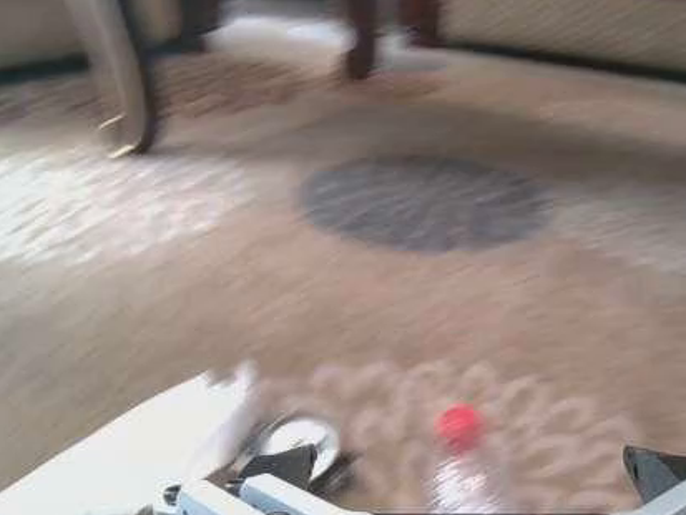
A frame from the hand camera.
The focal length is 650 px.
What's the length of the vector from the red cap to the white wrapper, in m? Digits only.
0.246
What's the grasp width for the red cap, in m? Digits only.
0.034
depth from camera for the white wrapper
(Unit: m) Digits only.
0.463
